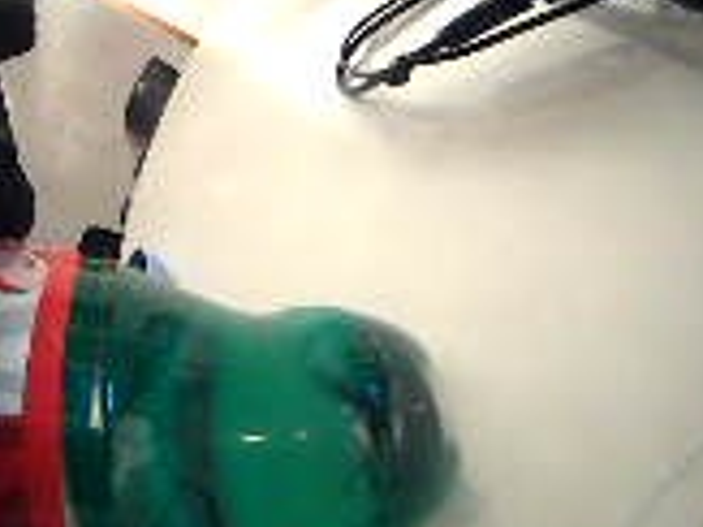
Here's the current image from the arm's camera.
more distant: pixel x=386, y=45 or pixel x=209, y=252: pixel x=209, y=252
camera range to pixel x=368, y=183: 5.6 inches
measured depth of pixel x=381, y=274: 5.0 inches
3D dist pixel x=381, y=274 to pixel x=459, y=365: 1.8 inches
